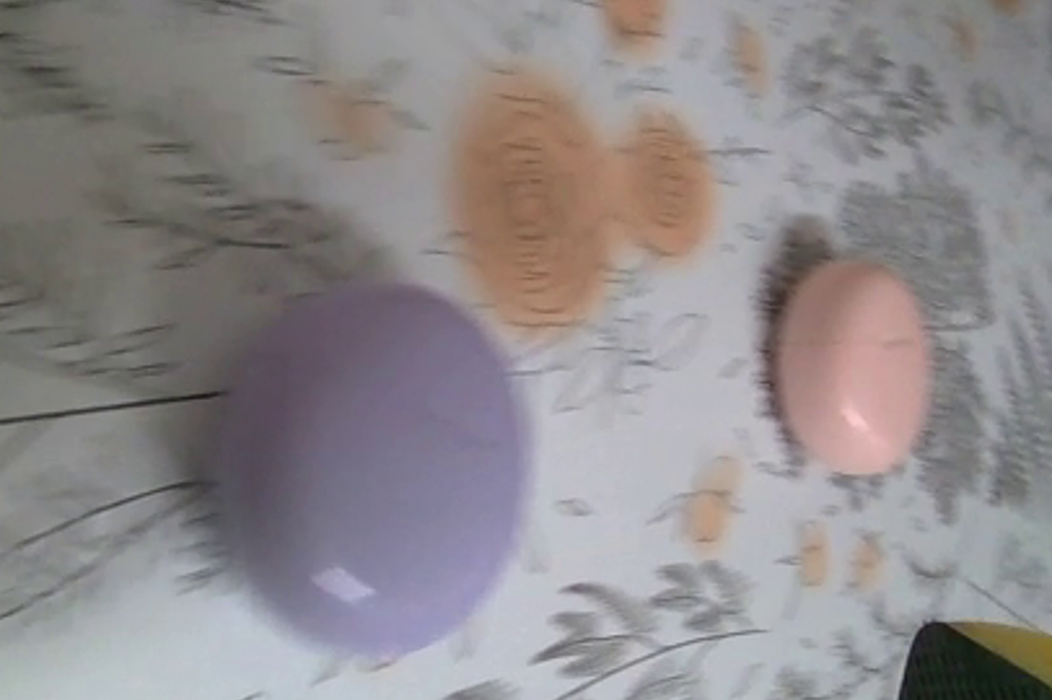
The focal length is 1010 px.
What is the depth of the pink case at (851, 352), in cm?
22.9
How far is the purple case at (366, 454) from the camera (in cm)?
12.8
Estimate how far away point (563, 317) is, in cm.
18.2
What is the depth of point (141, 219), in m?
0.128
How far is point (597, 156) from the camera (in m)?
0.192
